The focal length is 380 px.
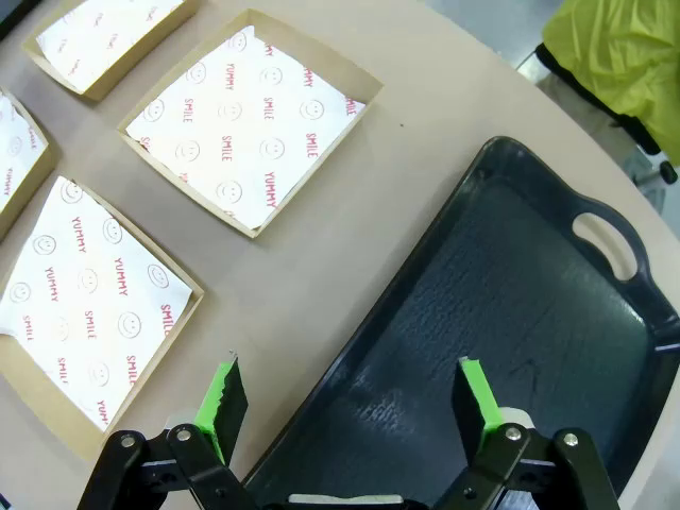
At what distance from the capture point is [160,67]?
268 mm

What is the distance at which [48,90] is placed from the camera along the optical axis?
25.2 centimetres

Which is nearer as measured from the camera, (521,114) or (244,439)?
(244,439)

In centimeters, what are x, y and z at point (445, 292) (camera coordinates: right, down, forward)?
(7.3, 2.0, 26.1)

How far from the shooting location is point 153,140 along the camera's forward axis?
0.845ft

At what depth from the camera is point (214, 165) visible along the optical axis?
10.25 inches

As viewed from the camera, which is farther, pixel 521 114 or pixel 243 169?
pixel 521 114

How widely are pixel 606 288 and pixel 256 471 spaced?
31.3cm

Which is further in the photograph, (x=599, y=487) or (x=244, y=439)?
(x=244, y=439)

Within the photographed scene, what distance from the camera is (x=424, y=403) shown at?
9.72 inches

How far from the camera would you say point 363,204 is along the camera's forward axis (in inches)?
10.64

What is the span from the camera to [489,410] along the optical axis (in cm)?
10.4

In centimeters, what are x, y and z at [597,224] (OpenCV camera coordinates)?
(23.0, -3.5, 29.2)

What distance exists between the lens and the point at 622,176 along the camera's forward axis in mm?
315

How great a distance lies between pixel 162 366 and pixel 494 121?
323 millimetres

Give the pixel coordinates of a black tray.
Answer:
(499,308)

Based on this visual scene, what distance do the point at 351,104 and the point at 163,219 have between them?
16.4 cm

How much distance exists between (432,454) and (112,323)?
9.48 inches
